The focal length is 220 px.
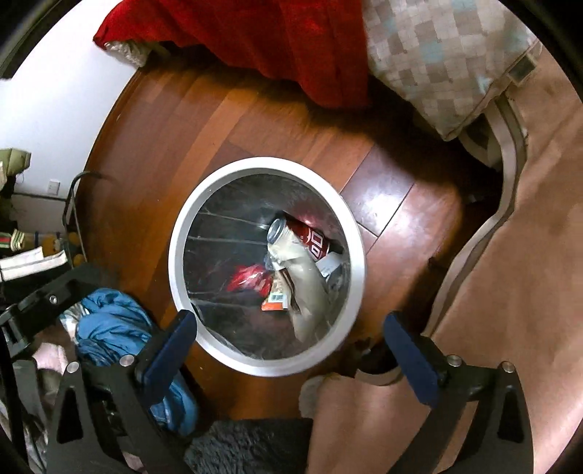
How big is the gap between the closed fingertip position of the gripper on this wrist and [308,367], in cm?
11.8

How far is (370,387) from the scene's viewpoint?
7.61 inches

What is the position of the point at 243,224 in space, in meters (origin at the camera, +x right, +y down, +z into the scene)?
(-0.075, -0.038, 0.360)

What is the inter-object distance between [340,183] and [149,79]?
116.6cm

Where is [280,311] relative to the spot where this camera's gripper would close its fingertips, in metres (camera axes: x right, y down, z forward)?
(-0.017, 0.071, 0.238)

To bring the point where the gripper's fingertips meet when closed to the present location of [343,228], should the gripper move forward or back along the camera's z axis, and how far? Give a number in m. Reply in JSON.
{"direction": "forward", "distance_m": 0.064}

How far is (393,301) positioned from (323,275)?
18.2 centimetres

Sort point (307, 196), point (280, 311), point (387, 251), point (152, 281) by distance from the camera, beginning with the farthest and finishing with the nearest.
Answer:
point (152, 281) > point (387, 251) > point (280, 311) > point (307, 196)

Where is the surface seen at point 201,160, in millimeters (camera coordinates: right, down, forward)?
(-258, -251, 585)

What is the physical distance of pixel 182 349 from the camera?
0.294 ft

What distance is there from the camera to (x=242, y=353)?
25.1cm

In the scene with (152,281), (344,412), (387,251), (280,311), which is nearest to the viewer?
(344,412)

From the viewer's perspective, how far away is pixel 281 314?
36.2 cm

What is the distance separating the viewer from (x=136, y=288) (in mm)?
687

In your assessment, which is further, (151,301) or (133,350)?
(151,301)

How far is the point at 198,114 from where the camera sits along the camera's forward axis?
1.972 ft

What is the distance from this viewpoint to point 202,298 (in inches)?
11.63

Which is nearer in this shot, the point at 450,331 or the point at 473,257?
the point at 450,331

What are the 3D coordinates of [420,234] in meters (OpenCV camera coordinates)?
(0.266, -0.026, 0.404)

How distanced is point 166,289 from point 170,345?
644 millimetres

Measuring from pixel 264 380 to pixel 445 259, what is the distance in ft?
1.70

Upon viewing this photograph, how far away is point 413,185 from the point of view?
0.41 meters

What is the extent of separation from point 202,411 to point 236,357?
60.6 centimetres

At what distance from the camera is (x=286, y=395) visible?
0.49 m

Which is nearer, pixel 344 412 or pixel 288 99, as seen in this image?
pixel 344 412

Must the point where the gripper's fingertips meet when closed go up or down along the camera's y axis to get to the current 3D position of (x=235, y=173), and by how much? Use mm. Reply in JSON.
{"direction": "up", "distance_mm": 121}

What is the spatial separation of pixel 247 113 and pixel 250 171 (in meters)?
0.42
